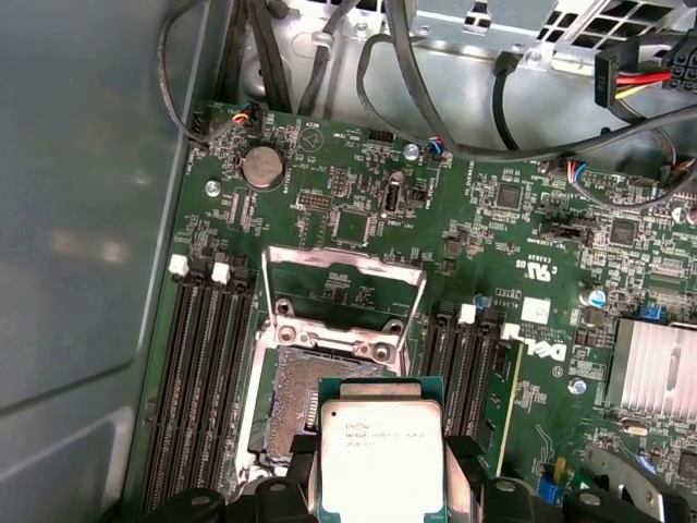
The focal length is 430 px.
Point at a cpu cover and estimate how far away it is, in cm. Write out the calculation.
Location: (343, 260)
Edge pixels: (325, 350), (351, 251)
Size in pixels = sqrt((351 - 325)^2 + (350 - 251)^2) = 102 px
Physical size: about 4.9 cm
Distance from the camera = focal length * physical size / size in pixels = 430 * 4.9 / 102 = 20.7 cm
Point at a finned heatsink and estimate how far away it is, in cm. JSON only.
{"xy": [653, 365], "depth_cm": 19.8}
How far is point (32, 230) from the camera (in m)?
0.129
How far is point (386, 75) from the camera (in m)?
0.230
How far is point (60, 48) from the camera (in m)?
0.127
